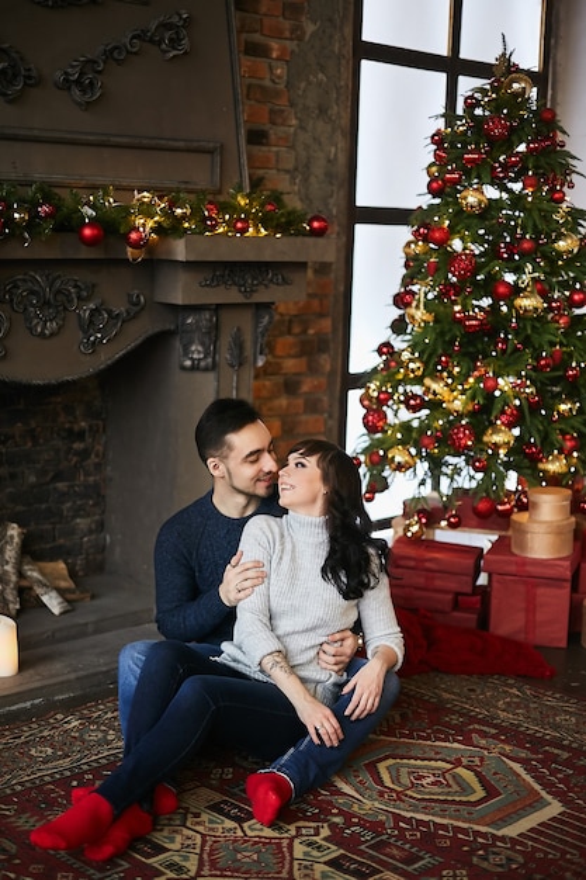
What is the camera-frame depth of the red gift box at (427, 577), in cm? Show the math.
Edges: (389, 575), (475, 586)
Physical size parallel to the image plane ≈ 31.1 cm
Size in pixels = sqrt((475 - 389)^2 + (586 - 575)^2) = 87 px
Focal length ≈ 1220 px
Distance = focal length * physical size / size in pixels = 1220 * 31.1 / 87 = 436.1 cm
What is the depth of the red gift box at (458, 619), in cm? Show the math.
Edges: (430, 613), (479, 620)
Physical size parallel to the image plane ≈ 17.6 cm
Size in pixels = sqrt((479 - 430)^2 + (620 - 613)^2) = 49 px
Distance = focal length * physical size / size in pixels = 1220 * 17.6 / 49 = 438.2 cm
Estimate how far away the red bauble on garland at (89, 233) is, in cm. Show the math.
Edges: (78, 233), (104, 233)
Physical size parallel to the image plane ≈ 7.9 cm
Size in pixels = 104 - 78 = 26 px
Distance = focal length * physical size / size in pixels = 1220 * 7.9 / 26 = 370.7 cm
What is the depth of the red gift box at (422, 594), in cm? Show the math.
Edges: (390, 590), (454, 605)
Physical size parallel to the image plane ≈ 23.3 cm
Size in pixels = sqrt((454 - 390)^2 + (605 - 590)^2) = 66 px
Distance = focal length * physical size / size in pixels = 1220 * 23.3 / 66 = 430.7 cm
